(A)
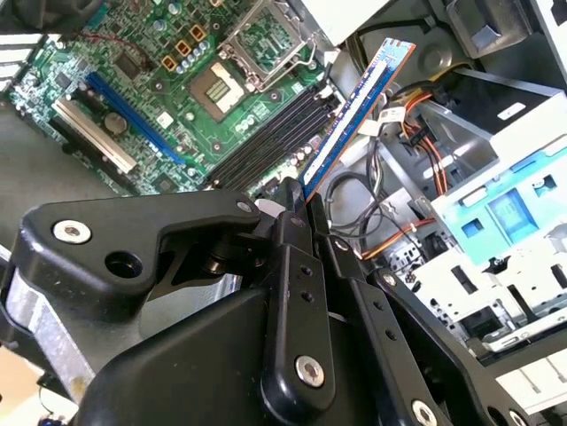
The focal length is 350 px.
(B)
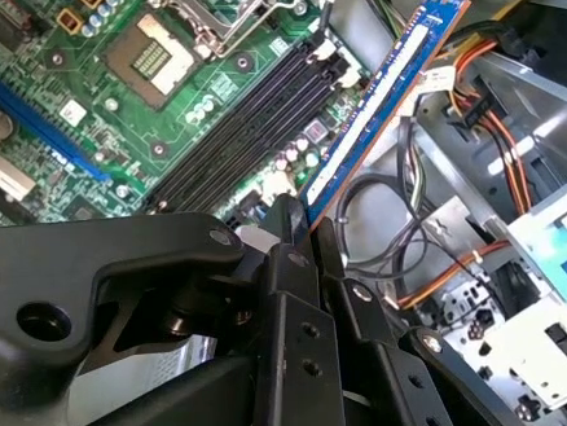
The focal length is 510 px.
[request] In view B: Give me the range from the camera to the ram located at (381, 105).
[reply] 149 mm, roughly.
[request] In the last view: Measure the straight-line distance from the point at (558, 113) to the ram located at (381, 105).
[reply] Best guess: 110 mm.
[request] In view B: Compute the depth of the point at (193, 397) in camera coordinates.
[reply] 73 mm, roughly.
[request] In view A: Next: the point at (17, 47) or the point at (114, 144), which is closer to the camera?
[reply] The nearer one is the point at (17, 47).
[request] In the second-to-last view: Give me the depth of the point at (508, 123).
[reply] About 194 mm.
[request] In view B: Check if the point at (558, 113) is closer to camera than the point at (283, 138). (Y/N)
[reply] Y
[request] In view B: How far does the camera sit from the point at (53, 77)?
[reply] Depth: 302 mm.
